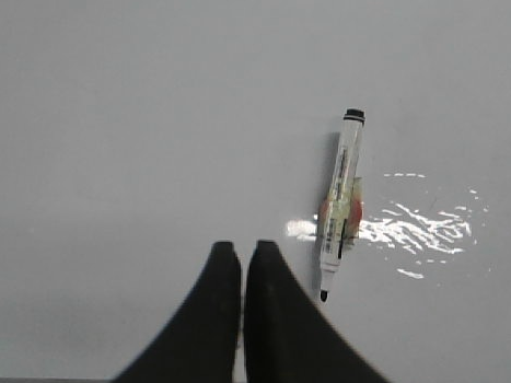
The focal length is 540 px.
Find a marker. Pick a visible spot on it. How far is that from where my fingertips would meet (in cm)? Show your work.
Where the fingertips would meet: pixel (242, 280), depth ≈ 11.6 cm
Marker: pixel (339, 211), depth ≈ 38.4 cm
Forward = object depth − fingertip depth = 38.4 − 11.6 = 26.8 cm
Right of the fingertips ≈ 6.8 cm
Down from the fingertips ≈ 2.7 cm
Distance = √(forward² + right² + down²) = √(26.8² + 6.8² + 2.7²) = 27.8 cm
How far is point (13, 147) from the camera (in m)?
0.42
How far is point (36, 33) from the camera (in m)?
0.44
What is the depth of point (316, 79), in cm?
42.8
